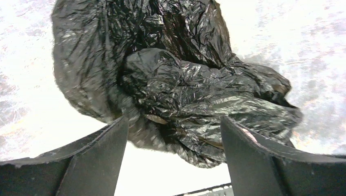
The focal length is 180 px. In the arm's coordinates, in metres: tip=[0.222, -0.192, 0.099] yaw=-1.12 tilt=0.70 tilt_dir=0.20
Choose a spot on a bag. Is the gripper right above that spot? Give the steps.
Bag: at (184, 81)
Where the gripper would land: (163, 103)
Offset right in the image ≈ 0.027 m
Offset up in the image ≈ 0.025 m
Image right, in the arm's axes = (cos(yaw), sin(yaw)) = (cos(-1.12), sin(-1.12)) = (0.436, -0.900)
Image up, in the arm's axes = (-sin(yaw), cos(yaw)) = (0.900, 0.436)
Move = offset right · image right + offset up · image up = 0.027 · (0.436, -0.900) + 0.025 · (0.900, 0.436) = (0.034, -0.013) m
Target = tip + move = (0.222, -0.192) + (0.034, -0.013) = (0.256, -0.205) m
Length of the move = √(0.034² + (-0.013)²) = 0.036 m
Lined up (within 0.02 m)? 0.036 ≥ 0.02, so no
